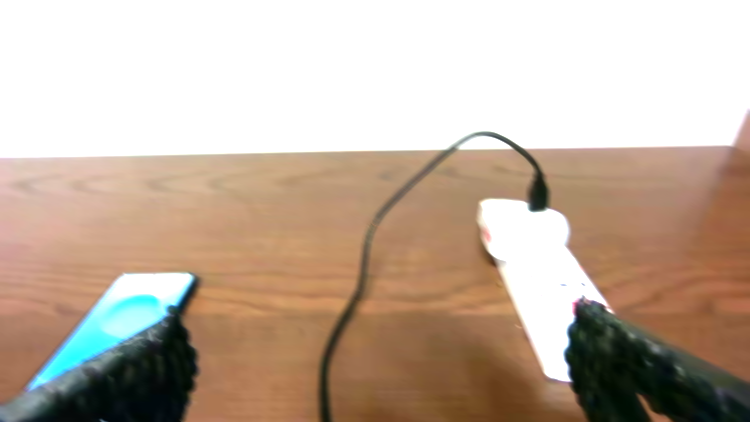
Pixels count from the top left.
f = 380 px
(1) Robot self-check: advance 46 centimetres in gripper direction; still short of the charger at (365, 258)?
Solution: No.
